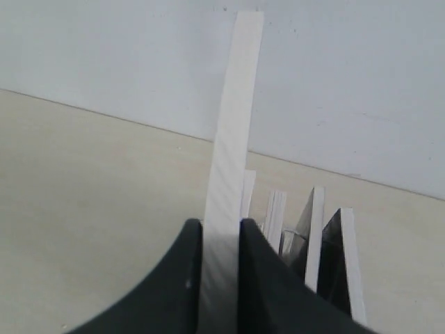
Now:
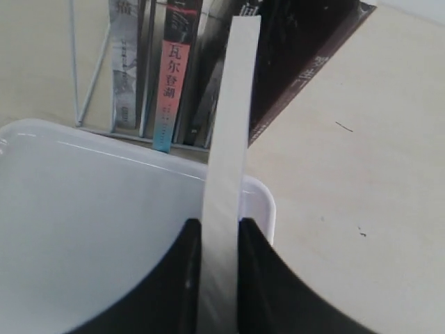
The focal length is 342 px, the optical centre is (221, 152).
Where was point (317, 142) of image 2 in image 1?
out of view
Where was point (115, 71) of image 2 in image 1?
out of view
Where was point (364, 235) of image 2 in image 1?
out of view
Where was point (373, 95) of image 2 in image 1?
out of view
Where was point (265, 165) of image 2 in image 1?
out of view
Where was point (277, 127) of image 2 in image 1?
out of view
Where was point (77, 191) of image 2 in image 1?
out of view
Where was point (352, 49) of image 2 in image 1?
[428, 257]
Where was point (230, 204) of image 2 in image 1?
moved
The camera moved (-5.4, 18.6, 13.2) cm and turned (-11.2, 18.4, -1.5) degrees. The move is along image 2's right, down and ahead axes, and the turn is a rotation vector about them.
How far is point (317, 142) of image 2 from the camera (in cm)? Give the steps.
Same point in image 1: out of view, so can't triangulate
Estimated depth ≈ 38.2 cm
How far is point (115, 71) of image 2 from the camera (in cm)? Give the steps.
Same point in image 1: out of view, so can't triangulate
Estimated depth ≈ 26.3 cm
